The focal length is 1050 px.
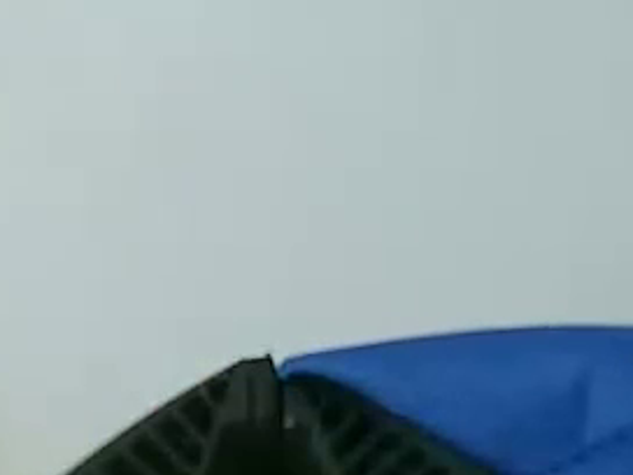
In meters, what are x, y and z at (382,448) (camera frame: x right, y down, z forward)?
(0.007, 0.023, 0.115)

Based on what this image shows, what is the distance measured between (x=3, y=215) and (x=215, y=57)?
0.453 ft

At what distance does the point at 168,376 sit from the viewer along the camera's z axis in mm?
566

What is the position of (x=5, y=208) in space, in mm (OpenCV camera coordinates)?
(-158, -15, 539)

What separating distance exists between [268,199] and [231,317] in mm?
69

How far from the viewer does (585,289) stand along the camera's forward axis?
1.762 feet

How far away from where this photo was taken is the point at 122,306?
0.554 m

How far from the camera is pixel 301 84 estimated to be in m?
0.511

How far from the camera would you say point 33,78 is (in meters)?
0.517

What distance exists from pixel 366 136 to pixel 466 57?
0.203 feet

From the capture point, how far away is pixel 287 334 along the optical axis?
0.554m

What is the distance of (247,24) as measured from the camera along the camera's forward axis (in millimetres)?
504

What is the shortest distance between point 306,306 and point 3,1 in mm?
213

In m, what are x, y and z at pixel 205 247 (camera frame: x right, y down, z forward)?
(-0.057, 0.005, 0.540)

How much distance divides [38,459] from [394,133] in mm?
271

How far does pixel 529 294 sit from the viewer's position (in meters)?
0.539

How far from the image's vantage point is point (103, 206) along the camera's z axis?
0.536m

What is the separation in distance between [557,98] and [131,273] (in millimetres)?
234
